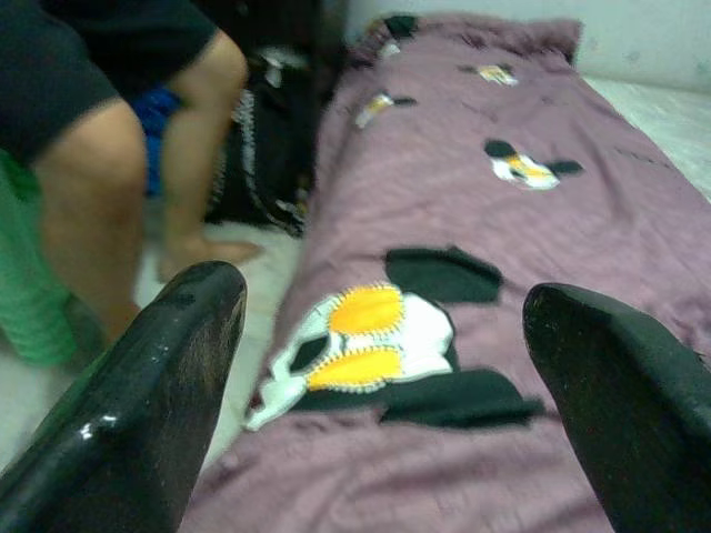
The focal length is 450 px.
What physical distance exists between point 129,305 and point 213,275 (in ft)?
2.329

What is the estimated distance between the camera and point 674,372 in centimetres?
6.1

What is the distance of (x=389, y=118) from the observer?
0.752m

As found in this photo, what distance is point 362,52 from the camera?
1250mm

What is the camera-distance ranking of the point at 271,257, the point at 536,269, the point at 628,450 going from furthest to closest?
the point at 271,257 > the point at 536,269 > the point at 628,450

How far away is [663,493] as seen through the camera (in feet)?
0.198

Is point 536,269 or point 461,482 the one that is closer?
point 461,482

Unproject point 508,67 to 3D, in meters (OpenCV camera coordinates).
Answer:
(0.357, -0.477, 1.079)

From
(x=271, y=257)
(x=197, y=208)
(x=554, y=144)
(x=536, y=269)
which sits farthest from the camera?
(x=271, y=257)

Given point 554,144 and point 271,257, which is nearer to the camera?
point 554,144

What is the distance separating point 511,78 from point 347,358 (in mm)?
910

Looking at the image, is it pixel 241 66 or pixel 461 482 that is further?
pixel 241 66

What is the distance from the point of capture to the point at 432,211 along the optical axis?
50.9 cm

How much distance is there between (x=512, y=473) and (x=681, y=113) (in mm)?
1206

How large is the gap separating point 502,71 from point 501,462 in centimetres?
100.2

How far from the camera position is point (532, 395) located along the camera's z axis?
0.294 meters

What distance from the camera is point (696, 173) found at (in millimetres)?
778

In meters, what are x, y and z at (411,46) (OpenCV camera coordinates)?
(0.134, -0.561, 1.147)

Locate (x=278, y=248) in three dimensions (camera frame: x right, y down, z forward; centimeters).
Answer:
(-20.2, -4.5, 113.3)

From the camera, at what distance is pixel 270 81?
105.5 centimetres

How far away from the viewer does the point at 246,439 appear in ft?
0.928

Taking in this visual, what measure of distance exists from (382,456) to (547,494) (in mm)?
86

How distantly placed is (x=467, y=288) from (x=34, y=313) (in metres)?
0.736
